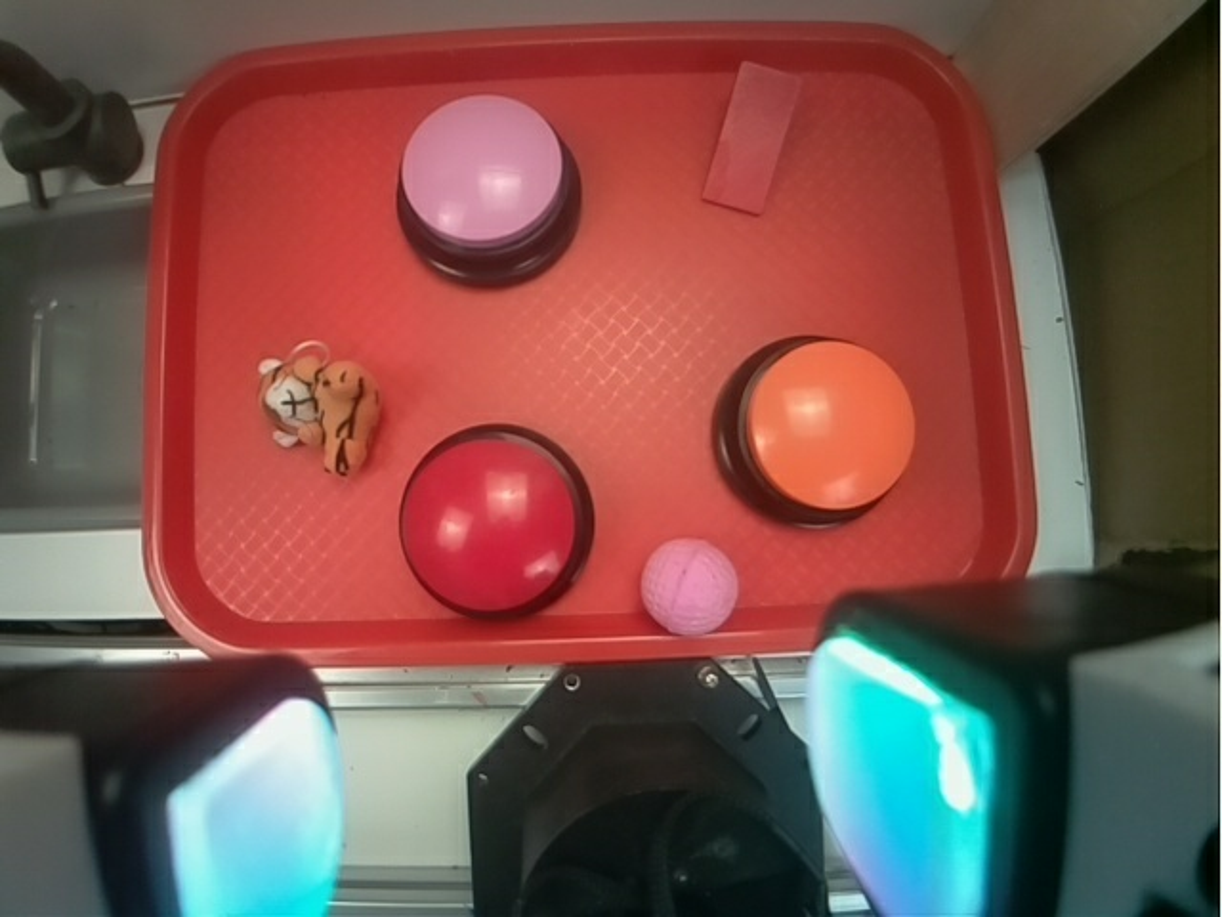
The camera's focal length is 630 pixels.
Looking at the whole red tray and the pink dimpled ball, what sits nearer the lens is the pink dimpled ball.
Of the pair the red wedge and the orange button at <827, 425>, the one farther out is the red wedge.
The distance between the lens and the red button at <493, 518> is 0.25 m.
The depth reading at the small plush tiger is 0.27 m.
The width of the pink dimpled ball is 0.04 m.
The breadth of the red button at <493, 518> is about 0.08 m.
